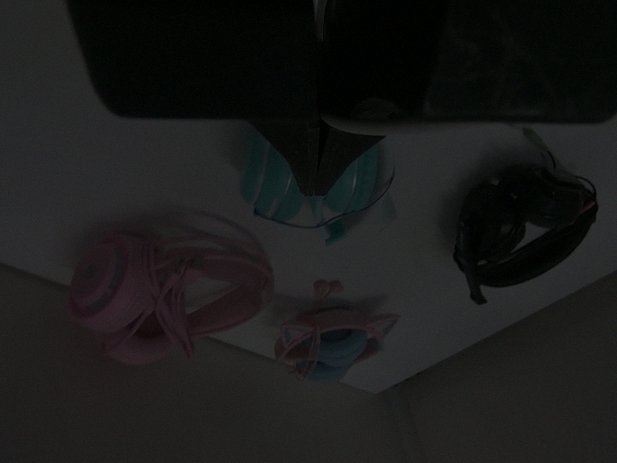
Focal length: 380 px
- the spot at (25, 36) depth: 28 cm
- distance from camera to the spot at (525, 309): 63 cm
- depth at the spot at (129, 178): 38 cm
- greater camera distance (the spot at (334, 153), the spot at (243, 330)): The spot at (243, 330)
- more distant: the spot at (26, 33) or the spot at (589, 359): The spot at (589, 359)
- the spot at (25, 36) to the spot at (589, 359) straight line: 83 cm
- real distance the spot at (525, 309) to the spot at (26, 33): 74 cm
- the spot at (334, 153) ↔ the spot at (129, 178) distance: 33 cm
